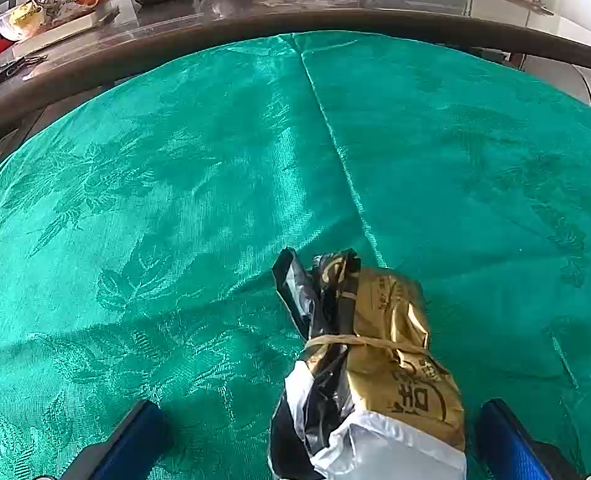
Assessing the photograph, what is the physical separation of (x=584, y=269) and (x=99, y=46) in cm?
48.2

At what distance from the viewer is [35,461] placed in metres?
0.092

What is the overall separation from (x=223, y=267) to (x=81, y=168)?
5.50 inches

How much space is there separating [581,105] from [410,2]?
0.869 ft

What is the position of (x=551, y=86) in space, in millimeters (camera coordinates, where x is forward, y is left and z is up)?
(311, -259, 175)

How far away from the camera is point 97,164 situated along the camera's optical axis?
0.215m

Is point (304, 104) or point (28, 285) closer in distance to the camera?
point (28, 285)

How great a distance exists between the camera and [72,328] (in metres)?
0.130

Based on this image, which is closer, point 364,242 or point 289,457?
point 289,457

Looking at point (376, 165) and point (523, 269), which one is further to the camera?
point (376, 165)

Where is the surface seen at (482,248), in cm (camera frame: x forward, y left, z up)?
(15.0, -7.9, -0.1)

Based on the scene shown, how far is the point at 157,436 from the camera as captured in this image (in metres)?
0.096

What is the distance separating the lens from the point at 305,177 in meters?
0.186

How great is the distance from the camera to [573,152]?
216 mm

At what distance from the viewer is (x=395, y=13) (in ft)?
1.201

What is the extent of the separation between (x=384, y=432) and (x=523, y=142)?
22.8cm

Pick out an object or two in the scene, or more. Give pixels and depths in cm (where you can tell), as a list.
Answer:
- rubber band [354,340]
- long cluttered side table [261,13]: 36.2 cm
- green patterned tablecloth [198,211]: 17.3 cm

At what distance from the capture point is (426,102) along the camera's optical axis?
0.823ft
